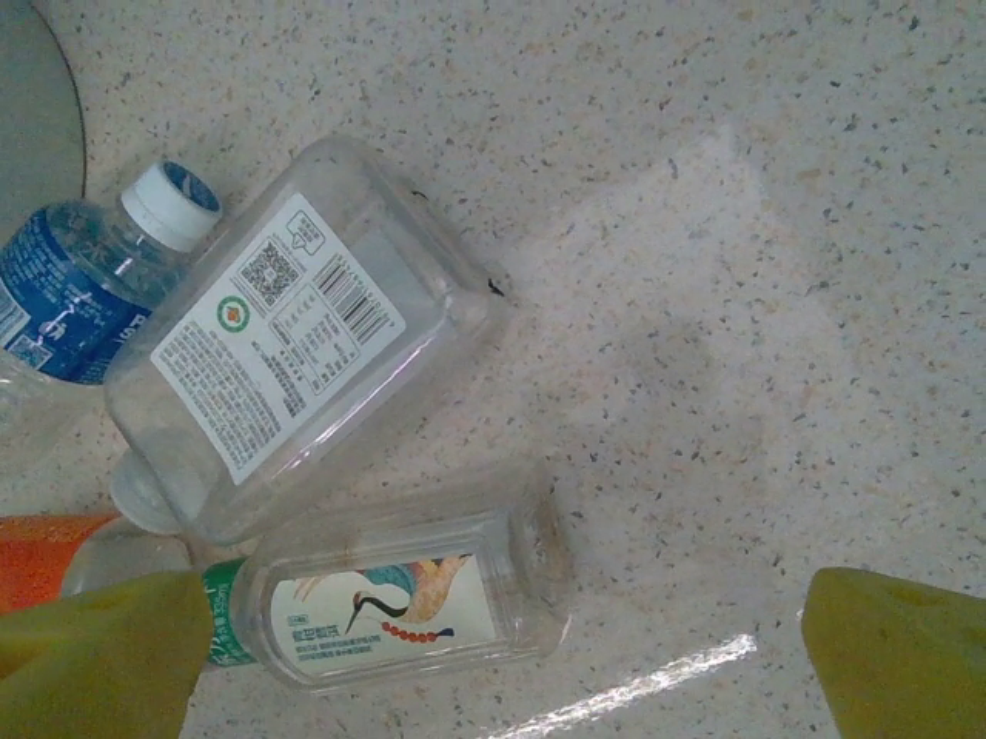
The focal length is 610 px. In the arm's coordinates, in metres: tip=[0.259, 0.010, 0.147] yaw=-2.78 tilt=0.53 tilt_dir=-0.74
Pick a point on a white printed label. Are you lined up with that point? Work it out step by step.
White printed label: pixel (296, 316)
Spot straight below the gripper: (598, 471)
Offset right in the picture: about -0.093 m
Offset up in the picture: about 0.056 m
Picture right, in the arm's axes = (cos(yaw), sin(yaw)) = (cos(-2.78), sin(-2.78)) = (-0.935, -0.354)
Picture up, in the arm's axes = (-sin(yaw), cos(yaw)) = (0.354, -0.935)
Move = offset right * picture right + offset up * picture up = -0.093 * (-0.935, -0.354) + 0.056 * (0.354, -0.935) = (0.107, -0.019) m
Target = tip + move = (0.259, 0.010) + (0.107, -0.019) = (0.366, -0.009) m
Length of the move = sqrt(0.107^2 + (-0.019)^2) = 0.109 m
Lined up (within 0.02 m)? 0.109 >= 0.02, so no
